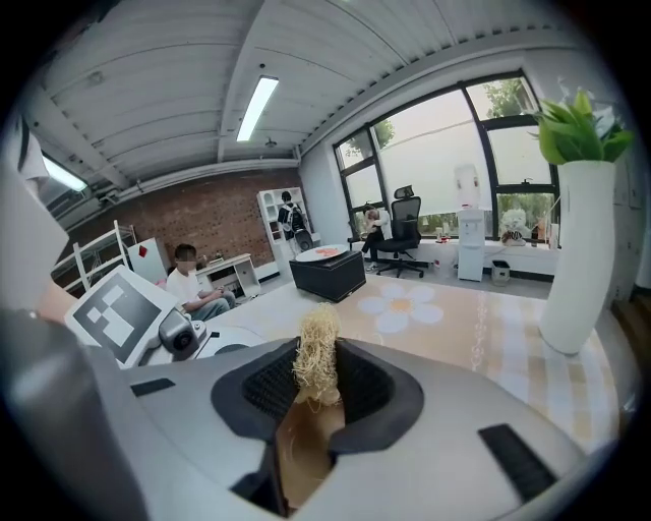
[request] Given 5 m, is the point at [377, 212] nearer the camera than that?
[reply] yes
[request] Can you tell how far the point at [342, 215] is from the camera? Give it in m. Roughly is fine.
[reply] 3.1 m
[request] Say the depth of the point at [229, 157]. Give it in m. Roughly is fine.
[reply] 2.6 m
